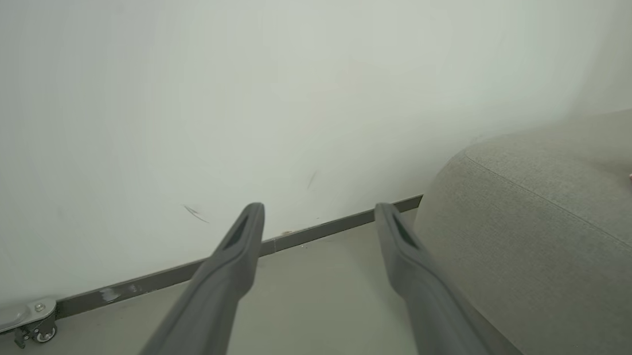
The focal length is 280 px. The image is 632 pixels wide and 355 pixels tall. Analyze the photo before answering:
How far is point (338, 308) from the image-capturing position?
0.587m

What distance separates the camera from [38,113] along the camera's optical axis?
41.2 centimetres

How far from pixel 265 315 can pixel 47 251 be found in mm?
422

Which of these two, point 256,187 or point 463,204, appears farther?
point 256,187

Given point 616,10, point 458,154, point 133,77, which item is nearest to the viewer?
point 133,77

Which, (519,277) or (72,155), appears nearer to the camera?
(519,277)

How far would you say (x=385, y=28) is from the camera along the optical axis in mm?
578

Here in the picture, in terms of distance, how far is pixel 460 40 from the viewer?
0.669 m

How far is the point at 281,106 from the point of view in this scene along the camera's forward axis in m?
0.565

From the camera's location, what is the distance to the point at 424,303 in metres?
0.069

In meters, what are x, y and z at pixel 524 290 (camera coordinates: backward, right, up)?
(-0.370, 0.299, -0.161)

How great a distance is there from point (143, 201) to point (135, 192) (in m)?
0.022

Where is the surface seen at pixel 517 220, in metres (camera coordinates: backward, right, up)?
(-0.381, 0.290, -0.062)

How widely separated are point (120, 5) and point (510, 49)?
0.896 meters

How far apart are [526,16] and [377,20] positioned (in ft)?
1.538

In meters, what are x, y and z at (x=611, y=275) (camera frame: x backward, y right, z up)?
(-0.287, 0.342, -0.113)

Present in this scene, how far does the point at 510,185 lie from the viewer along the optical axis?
1.312 feet

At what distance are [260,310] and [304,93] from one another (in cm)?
46.6

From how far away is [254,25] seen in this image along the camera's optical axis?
0.481 m

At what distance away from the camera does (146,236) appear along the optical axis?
0.566 meters

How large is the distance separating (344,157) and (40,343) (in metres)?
0.730

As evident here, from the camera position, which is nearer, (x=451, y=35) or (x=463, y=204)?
(x=463, y=204)

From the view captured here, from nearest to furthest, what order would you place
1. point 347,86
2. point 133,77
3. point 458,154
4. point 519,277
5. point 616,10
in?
point 519,277, point 133,77, point 458,154, point 347,86, point 616,10
